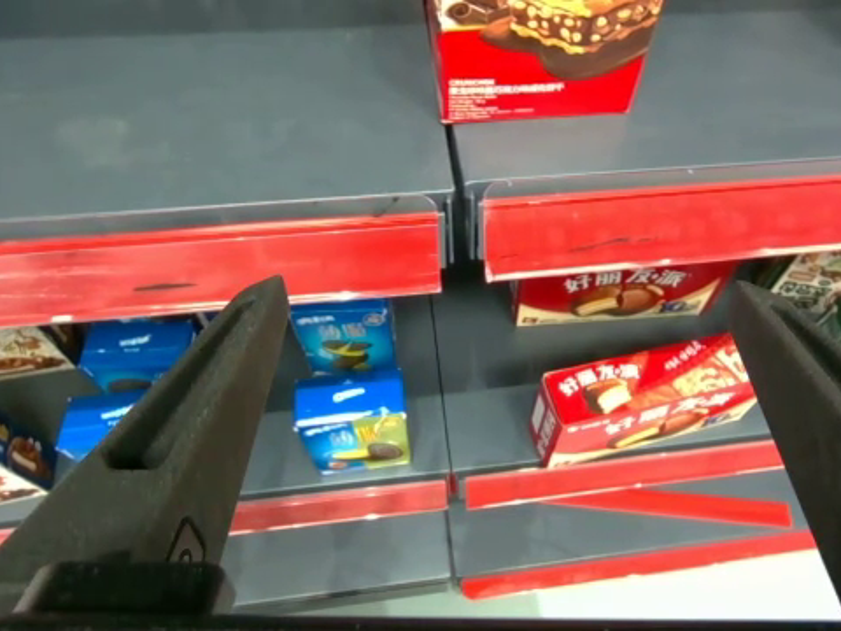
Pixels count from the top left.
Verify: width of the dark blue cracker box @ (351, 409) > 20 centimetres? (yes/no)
No.
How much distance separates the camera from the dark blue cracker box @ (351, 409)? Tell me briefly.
The dark blue cracker box @ (351, 409) has a depth from the camera of 53.1 centimetres.
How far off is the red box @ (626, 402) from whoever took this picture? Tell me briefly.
The red box @ (626, 402) sits 57.1 centimetres from the camera.
